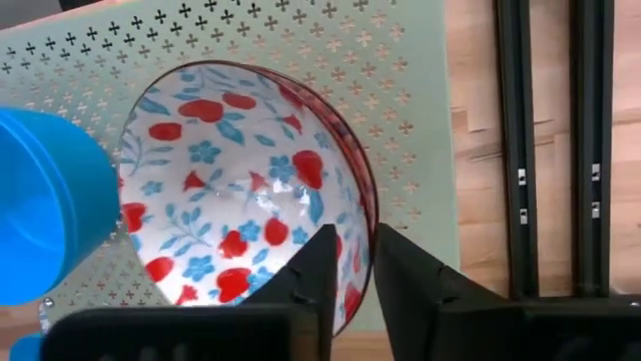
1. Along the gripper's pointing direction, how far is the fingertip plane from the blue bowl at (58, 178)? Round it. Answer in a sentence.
The forward offset of the blue bowl at (58, 178) from the gripper's fingertips along the approach axis is 6 centimeters.
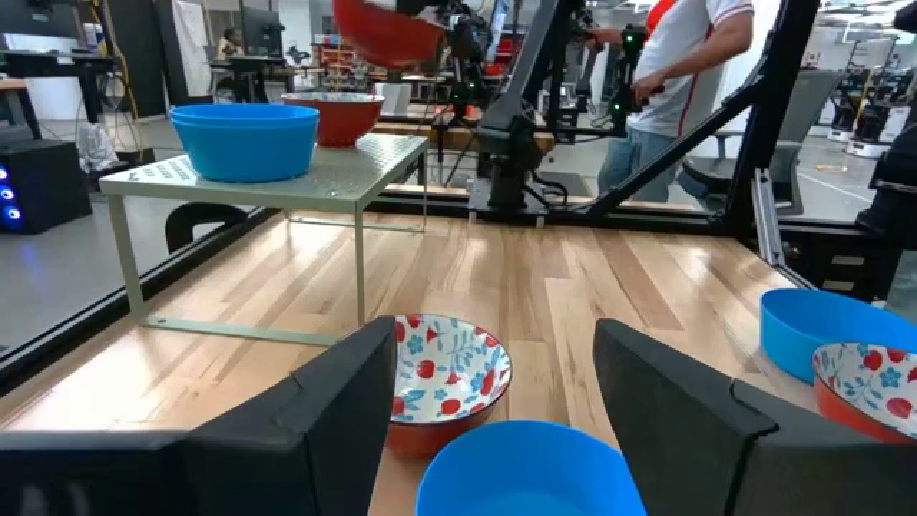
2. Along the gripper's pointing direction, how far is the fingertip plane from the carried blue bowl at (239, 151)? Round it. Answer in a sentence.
The forward offset of the carried blue bowl at (239, 151) from the gripper's fingertips along the approach axis is 27 centimeters.
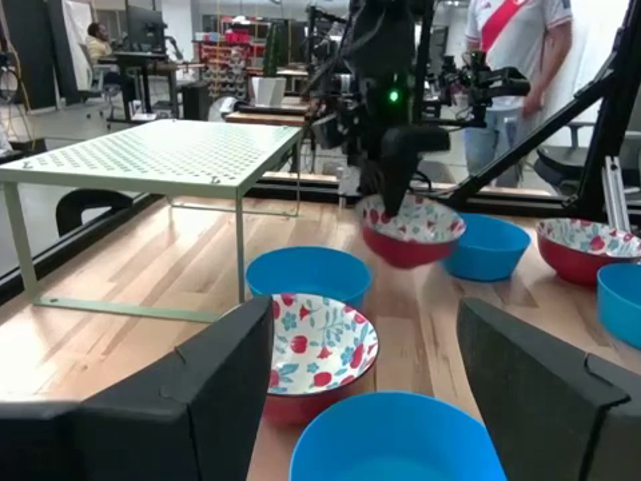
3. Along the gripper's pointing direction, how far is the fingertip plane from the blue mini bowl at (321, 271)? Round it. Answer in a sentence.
The forward offset of the blue mini bowl at (321, 271) from the gripper's fingertips along the approach axis is 32 centimeters.
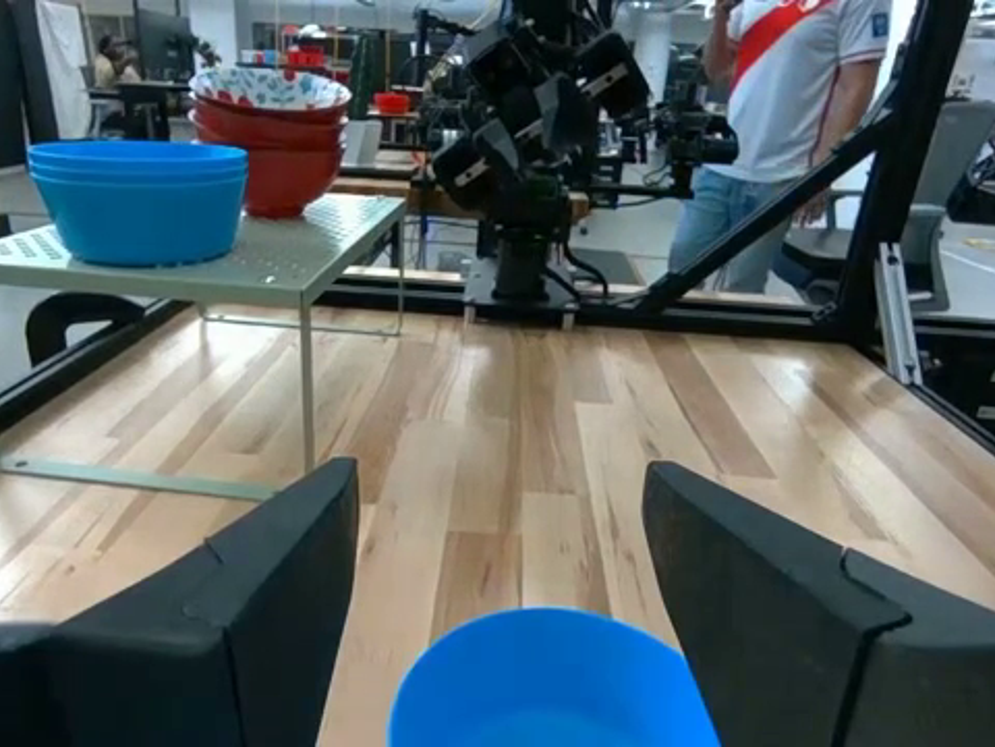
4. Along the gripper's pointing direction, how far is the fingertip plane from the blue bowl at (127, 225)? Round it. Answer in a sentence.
The forward offset of the blue bowl at (127, 225) from the gripper's fingertips along the approach axis is 27 centimeters.
